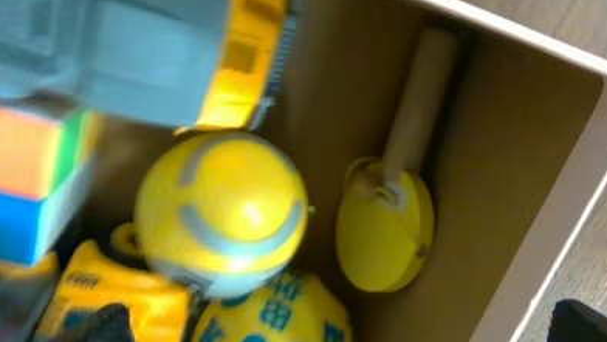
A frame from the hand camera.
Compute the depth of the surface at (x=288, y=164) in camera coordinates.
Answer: 17.1 cm
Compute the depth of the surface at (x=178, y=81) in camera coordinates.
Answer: 12.7 cm
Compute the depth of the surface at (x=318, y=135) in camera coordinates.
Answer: 20.2 cm
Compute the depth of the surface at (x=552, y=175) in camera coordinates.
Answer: 11.8 cm
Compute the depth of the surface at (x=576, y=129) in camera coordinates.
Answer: 11.2 cm
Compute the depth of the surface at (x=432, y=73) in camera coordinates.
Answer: 18.2 cm
